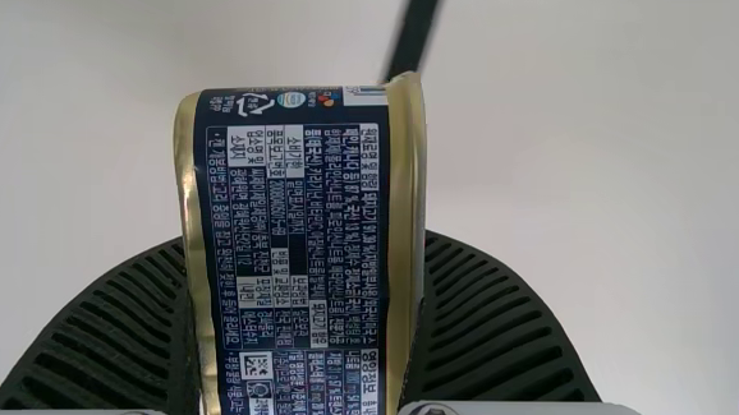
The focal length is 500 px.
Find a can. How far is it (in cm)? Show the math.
Location: (302, 179)
Opposite edges: (189, 283), (420, 264)
Apparent size = √((420 - 189)² + (283 - 264)²) = 232 px
Actual size ≈ 4.5 cm
Depth = focal length · actual size / apparent size = 500 · 4.5 / 232 = 9.7 cm
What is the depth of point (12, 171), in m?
0.257
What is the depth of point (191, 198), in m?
0.092
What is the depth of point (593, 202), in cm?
32.0
